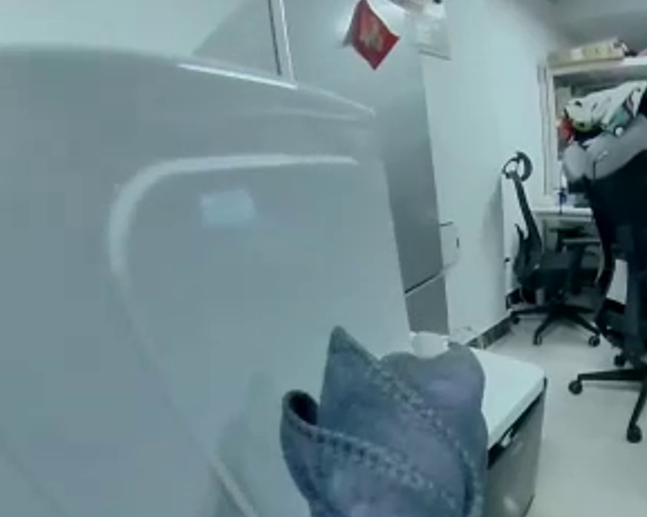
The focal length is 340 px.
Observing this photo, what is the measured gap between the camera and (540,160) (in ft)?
8.036

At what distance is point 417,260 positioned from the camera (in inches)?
40.04

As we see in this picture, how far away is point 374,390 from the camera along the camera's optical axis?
0.092 meters

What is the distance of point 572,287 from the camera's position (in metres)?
1.619

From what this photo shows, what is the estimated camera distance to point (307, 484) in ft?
0.290

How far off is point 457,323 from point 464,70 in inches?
52.32

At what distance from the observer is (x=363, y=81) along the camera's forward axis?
85.8cm

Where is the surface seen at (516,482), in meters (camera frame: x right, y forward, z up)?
(0.477, 0.631, -0.557)

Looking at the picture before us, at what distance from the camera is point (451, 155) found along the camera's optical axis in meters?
1.583

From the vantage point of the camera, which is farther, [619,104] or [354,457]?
[619,104]

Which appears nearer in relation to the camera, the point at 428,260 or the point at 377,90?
the point at 377,90

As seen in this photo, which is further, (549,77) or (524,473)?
(549,77)

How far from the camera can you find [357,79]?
84.3 cm

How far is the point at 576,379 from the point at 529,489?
2.427 ft

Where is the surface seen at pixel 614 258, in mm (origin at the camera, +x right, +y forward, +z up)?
(1033, 966, 73)

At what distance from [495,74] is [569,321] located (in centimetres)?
167.1

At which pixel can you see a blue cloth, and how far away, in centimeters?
(392,462), 7.9 centimeters

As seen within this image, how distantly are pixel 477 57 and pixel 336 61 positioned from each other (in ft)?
4.582
